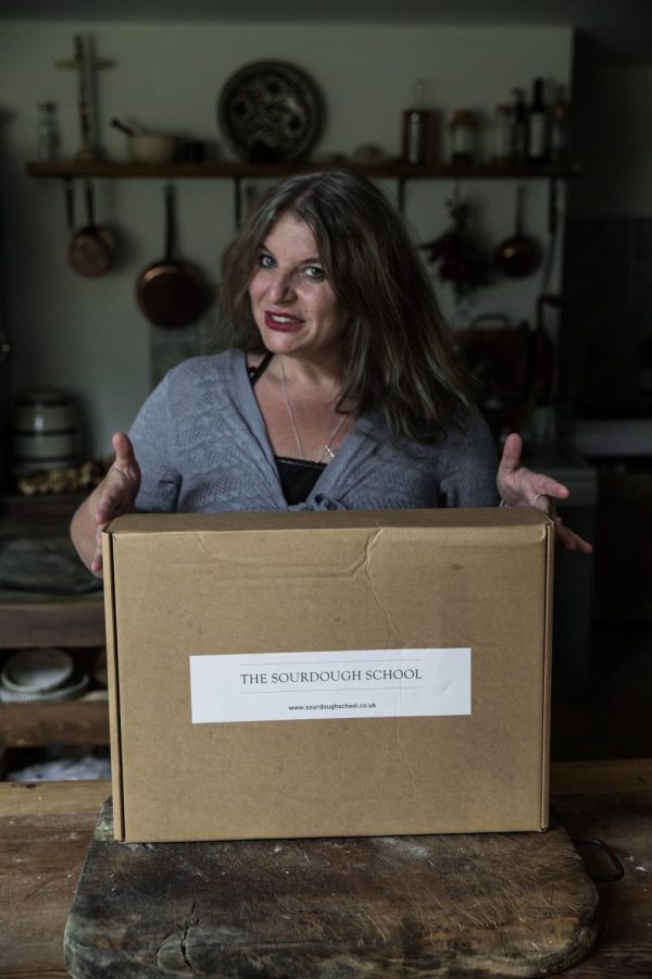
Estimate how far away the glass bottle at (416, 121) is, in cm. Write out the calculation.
Edge pixels: (415, 79), (417, 165)
Real span ≈ 30.5 cm
Apparent span = sqrt((417 - 415)^2 + (165 - 79)^2) = 86 px
Focal length ≈ 1030 px
Depth = focal length * real span / apparent span = 1030 * 30.5 / 86 = 365.3 cm
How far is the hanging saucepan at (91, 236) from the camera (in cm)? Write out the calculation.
Edge pixels: (91, 181), (84, 278)
Real span ≈ 34.4 cm
Apparent span = sqrt((91 - 84)^2 + (278 - 181)^2) = 97 px
Depth = focal length * real span / apparent span = 1030 * 34.4 / 97 = 365.3 cm
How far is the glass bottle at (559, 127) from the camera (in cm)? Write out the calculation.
Edge pixels: (560, 84), (558, 160)
Real span ≈ 27.6 cm
Apparent span = sqrt((560 - 558)^2 + (160 - 84)^2) = 76 px
Depth = focal length * real span / apparent span = 1030 * 27.6 / 76 = 374.1 cm
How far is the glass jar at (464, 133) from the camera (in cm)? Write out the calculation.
Edge pixels: (464, 109), (464, 165)
Real span ≈ 20.0 cm
Apparent span = 165 - 109 = 56 px
Depth = focal length * real span / apparent span = 1030 * 20.0 / 56 = 367.9 cm
